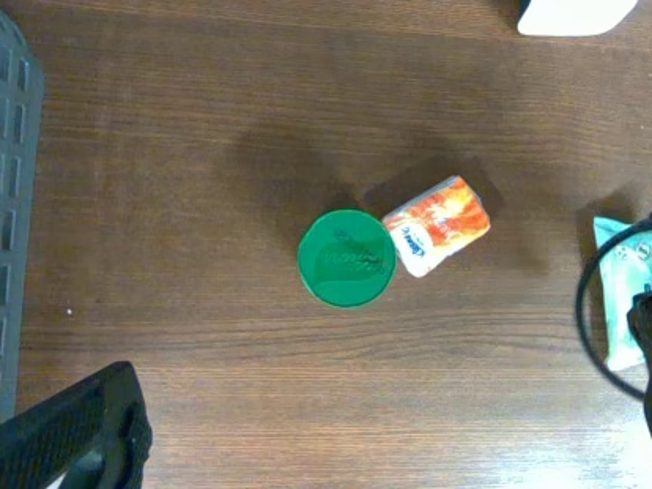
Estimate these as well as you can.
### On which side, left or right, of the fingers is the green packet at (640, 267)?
right

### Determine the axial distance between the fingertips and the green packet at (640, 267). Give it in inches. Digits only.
11.0

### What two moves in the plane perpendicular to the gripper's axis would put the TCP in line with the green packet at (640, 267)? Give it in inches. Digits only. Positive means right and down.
[7.7, 6.0]

